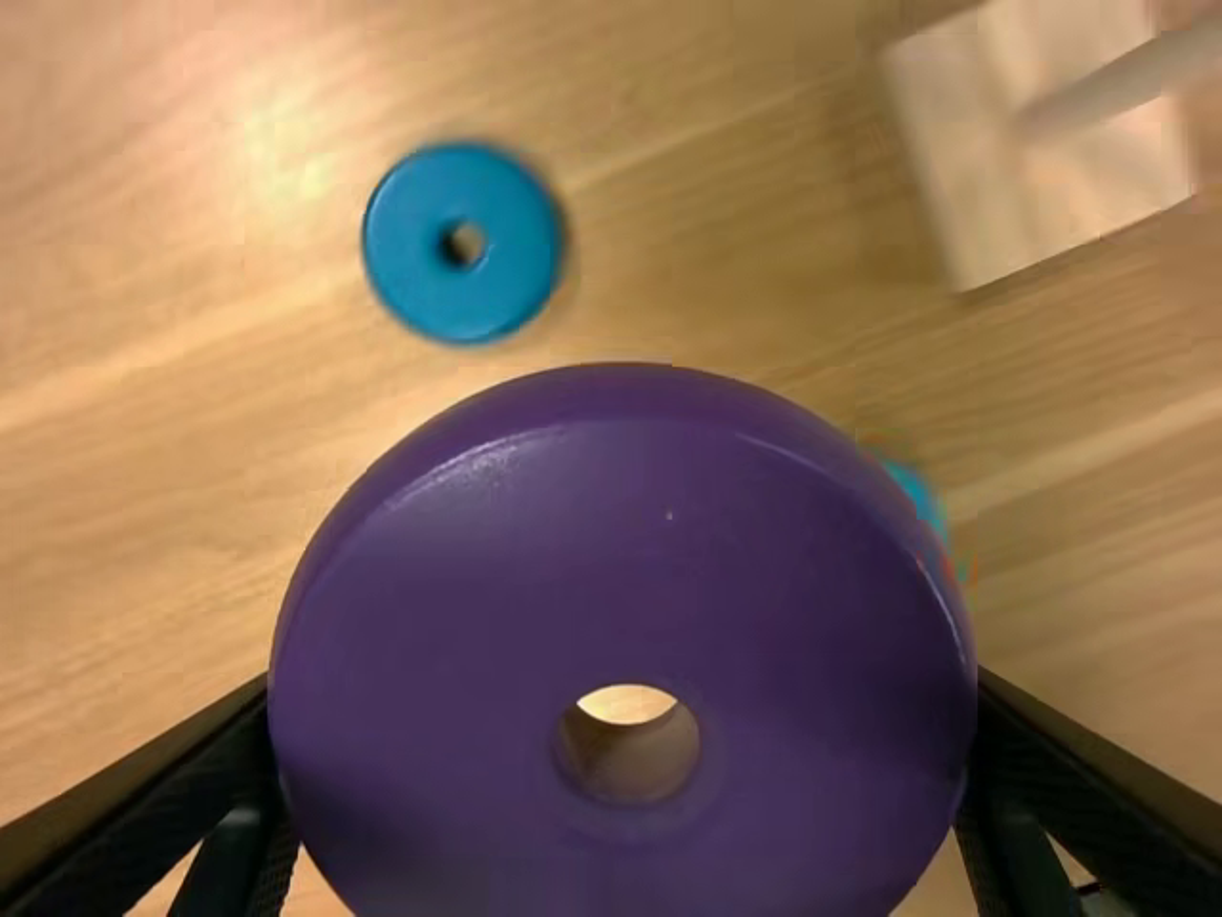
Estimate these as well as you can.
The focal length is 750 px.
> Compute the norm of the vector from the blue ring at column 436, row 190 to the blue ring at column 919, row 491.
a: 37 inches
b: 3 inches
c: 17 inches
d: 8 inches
d: 8 inches
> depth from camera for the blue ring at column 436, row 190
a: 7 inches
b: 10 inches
b: 10 inches
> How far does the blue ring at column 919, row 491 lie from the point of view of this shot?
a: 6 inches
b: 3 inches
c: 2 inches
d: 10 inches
d: 10 inches
